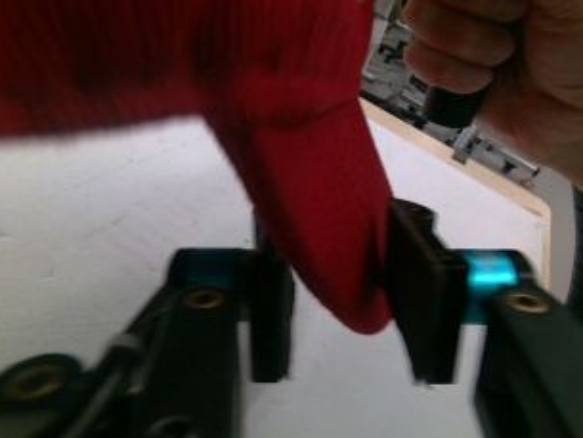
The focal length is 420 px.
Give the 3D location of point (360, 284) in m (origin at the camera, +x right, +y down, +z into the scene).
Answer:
(0.016, 0.015, 0.098)

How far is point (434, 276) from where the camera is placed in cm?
7.7

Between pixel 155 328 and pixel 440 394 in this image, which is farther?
pixel 440 394

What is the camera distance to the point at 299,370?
0.222 metres

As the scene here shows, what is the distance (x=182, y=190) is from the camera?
0.315m

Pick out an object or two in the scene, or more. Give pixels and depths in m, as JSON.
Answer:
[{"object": "cap", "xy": [316, 205], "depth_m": 0.083}]

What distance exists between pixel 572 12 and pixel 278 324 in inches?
6.21

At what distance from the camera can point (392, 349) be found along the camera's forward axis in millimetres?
256

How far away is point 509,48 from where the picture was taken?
0.172 metres

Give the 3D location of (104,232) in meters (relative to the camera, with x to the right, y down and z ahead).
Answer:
(-0.114, 0.008, 0.255)

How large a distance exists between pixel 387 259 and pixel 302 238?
0.029 m

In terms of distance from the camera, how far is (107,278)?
0.229 m

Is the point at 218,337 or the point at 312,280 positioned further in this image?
the point at 312,280

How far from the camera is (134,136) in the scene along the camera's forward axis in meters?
0.352

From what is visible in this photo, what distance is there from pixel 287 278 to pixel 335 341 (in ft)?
0.566

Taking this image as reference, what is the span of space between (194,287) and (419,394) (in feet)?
0.669

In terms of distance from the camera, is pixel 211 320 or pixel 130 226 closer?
pixel 211 320

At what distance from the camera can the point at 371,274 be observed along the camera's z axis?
10.2 centimetres
